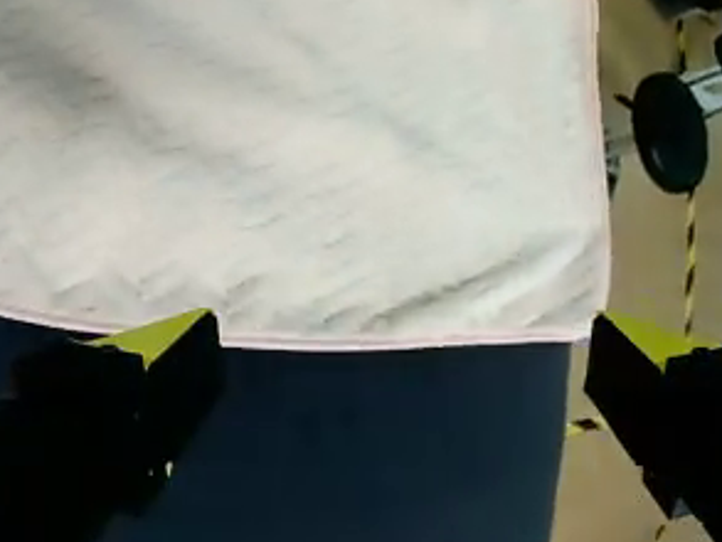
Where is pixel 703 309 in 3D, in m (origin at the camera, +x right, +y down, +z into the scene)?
(1.241, 0.211, 1.625)

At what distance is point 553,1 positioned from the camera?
36.9cm

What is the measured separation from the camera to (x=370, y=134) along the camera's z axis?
1.040 ft

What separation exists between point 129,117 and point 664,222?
1.695 meters

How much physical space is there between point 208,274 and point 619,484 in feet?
5.500

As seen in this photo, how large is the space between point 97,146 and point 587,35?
15.24 inches

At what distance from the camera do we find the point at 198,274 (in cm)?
28.0

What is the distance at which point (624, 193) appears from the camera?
143.9cm

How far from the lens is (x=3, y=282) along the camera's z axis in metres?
0.237

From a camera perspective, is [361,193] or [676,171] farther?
[676,171]

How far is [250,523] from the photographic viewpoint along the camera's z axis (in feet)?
0.980

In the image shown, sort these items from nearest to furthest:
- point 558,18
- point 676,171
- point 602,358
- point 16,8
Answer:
point 602,358 < point 16,8 < point 558,18 < point 676,171

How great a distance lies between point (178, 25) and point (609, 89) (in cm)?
146.3

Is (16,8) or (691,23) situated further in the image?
(691,23)

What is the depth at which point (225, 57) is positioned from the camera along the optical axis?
0.281 m

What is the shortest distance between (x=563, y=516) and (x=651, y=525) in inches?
21.27

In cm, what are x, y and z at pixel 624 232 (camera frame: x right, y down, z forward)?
(80.0, -8.7, 144.3)

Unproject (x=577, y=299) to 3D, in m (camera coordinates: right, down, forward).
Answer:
(0.163, 0.027, 0.374)

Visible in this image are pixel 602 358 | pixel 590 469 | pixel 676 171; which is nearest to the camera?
pixel 602 358

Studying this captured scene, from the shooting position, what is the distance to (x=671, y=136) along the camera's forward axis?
101.8 centimetres

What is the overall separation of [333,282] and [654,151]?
996 mm

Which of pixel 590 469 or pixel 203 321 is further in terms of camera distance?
pixel 590 469

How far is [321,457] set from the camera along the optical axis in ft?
1.034
